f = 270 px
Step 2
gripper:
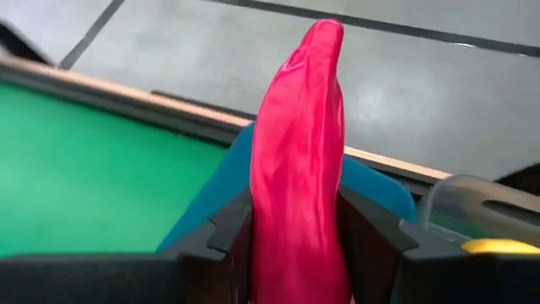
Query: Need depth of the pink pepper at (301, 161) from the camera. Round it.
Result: 9 centimetres
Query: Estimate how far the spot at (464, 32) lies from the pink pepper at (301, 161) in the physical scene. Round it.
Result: 173 centimetres
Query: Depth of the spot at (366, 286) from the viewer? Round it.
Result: 8 centimetres
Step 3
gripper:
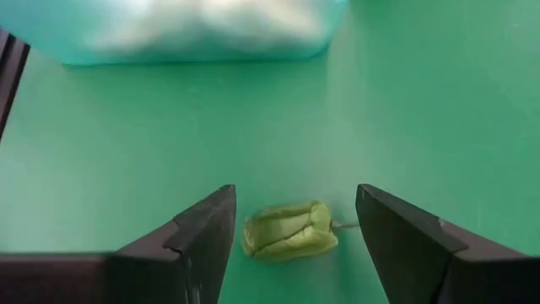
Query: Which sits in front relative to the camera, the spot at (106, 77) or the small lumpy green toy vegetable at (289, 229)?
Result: the small lumpy green toy vegetable at (289, 229)
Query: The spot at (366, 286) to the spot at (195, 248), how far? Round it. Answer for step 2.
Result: 5 centimetres
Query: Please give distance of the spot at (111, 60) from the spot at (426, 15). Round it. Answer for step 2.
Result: 168 centimetres
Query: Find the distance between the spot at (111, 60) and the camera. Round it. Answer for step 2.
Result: 141 centimetres
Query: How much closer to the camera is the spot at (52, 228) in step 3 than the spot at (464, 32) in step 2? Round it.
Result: 124 centimetres
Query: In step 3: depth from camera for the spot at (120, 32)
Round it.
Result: 14 centimetres
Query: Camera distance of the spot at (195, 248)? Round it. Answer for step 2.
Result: 6 centimetres
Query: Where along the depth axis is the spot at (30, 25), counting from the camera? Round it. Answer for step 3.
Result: 13 centimetres
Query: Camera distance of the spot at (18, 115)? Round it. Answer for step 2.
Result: 31 centimetres
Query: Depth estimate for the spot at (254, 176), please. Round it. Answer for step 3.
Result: 14 centimetres
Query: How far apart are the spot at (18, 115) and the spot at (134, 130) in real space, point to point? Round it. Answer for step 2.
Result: 14 centimetres
